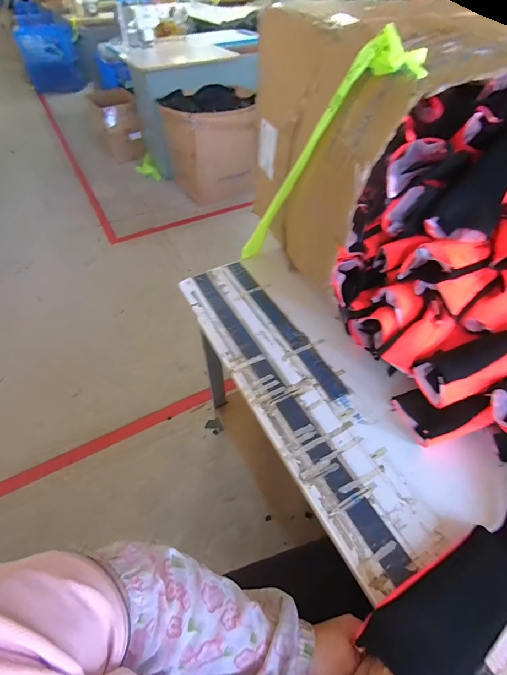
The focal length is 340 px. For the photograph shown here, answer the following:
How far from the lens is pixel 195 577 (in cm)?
36.4

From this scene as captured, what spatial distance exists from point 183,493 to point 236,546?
28.9 cm

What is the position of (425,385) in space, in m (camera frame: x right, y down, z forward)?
(0.275, 0.077, 0.546)

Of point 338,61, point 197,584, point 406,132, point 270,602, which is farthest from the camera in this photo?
point 406,132

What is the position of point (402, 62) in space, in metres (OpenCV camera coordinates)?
(0.182, -0.337, 0.416)

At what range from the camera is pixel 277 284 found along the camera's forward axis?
815 mm

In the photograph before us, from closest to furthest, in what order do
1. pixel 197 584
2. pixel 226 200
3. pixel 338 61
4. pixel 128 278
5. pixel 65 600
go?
pixel 65 600, pixel 197 584, pixel 338 61, pixel 128 278, pixel 226 200

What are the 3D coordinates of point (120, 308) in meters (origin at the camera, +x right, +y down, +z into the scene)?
(-0.703, -0.153, 1.805)

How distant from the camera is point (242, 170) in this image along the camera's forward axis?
7.742 feet

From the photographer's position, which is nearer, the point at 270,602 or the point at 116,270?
the point at 270,602

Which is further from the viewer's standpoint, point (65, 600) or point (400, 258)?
point (400, 258)

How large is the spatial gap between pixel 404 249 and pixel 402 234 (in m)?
0.026

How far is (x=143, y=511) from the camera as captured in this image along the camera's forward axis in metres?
1.211

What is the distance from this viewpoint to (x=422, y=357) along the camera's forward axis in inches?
22.30

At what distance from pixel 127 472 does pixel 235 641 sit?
3.418 feet

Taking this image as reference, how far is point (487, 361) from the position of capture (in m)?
0.518

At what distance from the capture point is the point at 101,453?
129.6cm

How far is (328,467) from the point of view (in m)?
0.532

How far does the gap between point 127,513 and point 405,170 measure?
51.16 inches

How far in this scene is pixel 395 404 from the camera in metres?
0.601

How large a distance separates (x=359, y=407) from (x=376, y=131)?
1.382 feet

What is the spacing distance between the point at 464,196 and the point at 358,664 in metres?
0.648

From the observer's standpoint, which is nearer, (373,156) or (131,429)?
(373,156)
